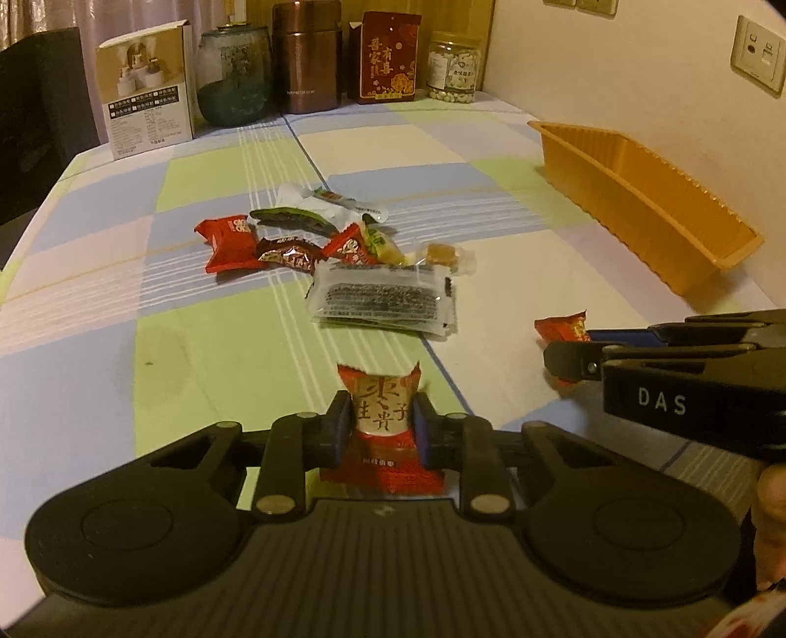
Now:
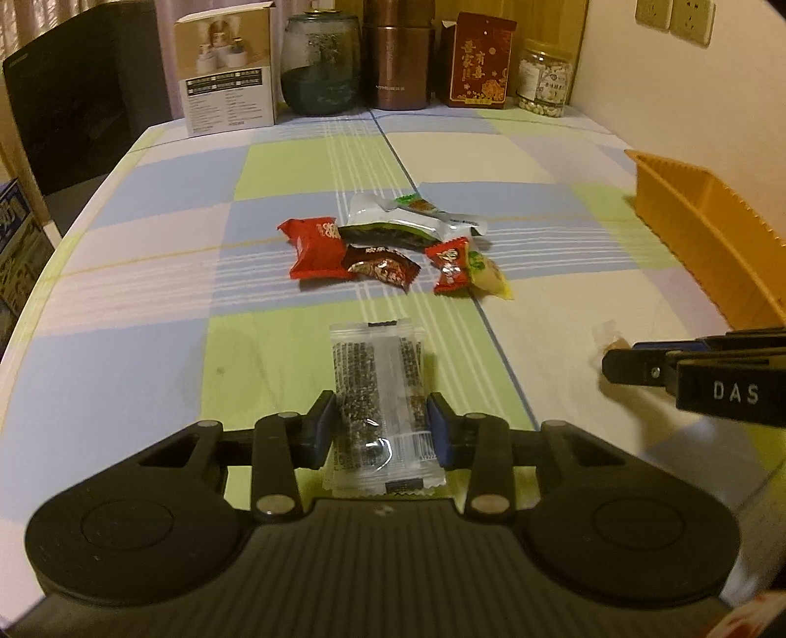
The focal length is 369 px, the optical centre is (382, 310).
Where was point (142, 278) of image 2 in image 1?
[76, 293]
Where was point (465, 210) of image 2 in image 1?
[369, 198]
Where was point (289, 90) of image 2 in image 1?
[205, 104]
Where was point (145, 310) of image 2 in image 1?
[80, 321]
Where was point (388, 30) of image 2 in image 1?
[297, 36]
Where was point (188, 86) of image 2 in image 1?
[110, 110]
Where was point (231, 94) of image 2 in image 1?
[151, 113]
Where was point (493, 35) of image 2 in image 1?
[399, 30]
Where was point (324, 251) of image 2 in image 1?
[236, 244]
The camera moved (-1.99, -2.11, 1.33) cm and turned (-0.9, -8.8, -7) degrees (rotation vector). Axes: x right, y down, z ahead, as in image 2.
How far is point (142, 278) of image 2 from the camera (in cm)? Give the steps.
In image 1: (76, 293)
Lens distortion: too large to triangulate
Depth: about 24.6 cm
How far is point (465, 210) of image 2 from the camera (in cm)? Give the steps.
In image 1: (369, 198)
Lens distortion: small
Corrected for the turn = (369, 198) rotated by (0.9, 8.8, 7) degrees = (440, 193)
Disparity in x = 440 - 465 = -25 px
Pixels from centre = 440 - 382 = 58 px
Depth = (focal length * move right - pixels from centre * move ahead) / disparity = (369 * (-1.99) - 58 * 1.33) / (-25) = (-734.31 - 77.14) / (-25) = -811.45 / (-25) = 32.5 cm
